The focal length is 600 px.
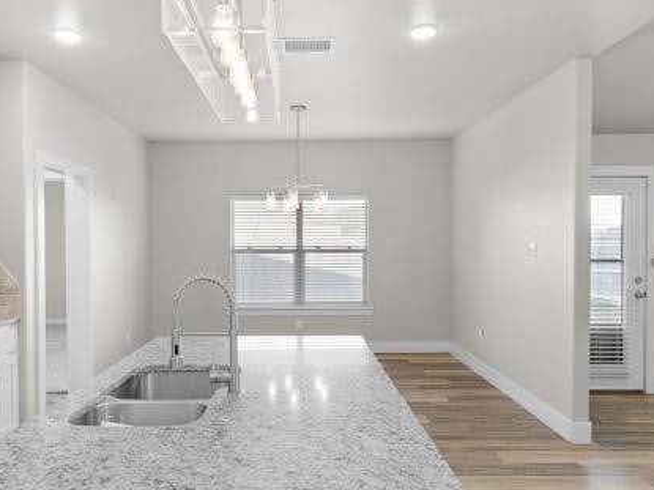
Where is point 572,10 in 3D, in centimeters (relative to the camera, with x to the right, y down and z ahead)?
(130, -125, 334)

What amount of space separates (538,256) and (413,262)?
8.84ft

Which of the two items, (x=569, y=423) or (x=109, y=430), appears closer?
(x=109, y=430)

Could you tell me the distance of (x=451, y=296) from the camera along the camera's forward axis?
757 cm

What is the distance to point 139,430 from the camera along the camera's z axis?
5.17ft

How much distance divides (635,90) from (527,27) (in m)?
1.85

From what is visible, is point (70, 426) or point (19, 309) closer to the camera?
point (70, 426)

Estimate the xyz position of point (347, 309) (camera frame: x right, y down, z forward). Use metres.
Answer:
(0.24, 0.80, 7.47)

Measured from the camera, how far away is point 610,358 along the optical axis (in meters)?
5.97

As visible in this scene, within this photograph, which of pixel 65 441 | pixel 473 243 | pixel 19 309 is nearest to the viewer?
pixel 65 441

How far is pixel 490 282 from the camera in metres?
6.12

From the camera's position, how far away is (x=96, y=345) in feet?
17.4

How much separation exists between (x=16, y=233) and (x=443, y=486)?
3.54 metres

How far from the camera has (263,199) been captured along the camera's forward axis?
7.41 m

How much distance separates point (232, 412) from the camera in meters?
1.79

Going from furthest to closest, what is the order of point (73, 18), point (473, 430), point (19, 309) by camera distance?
1. point (473, 430)
2. point (19, 309)
3. point (73, 18)

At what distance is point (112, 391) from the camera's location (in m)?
2.11

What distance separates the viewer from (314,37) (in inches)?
144

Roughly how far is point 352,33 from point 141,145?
4.04 meters

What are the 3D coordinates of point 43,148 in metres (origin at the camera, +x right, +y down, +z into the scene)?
(-2.03, -0.69, 4.21)

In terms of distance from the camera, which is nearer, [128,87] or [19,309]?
[19,309]

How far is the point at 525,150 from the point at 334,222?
286 centimetres

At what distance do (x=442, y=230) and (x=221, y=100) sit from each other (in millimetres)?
5626
